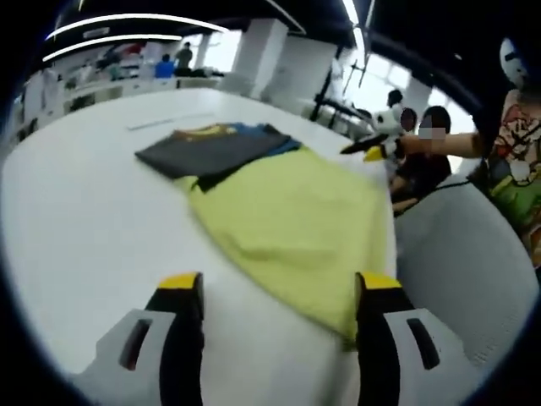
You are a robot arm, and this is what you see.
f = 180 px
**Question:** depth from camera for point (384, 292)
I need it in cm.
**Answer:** 7.9 cm

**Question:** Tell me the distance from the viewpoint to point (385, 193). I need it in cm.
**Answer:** 37.6 cm

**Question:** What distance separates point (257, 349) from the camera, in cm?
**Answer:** 9.2 cm

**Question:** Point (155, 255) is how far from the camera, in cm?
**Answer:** 12.4 cm

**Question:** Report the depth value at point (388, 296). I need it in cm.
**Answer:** 7.4 cm

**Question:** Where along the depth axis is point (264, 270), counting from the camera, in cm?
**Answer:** 14.8 cm

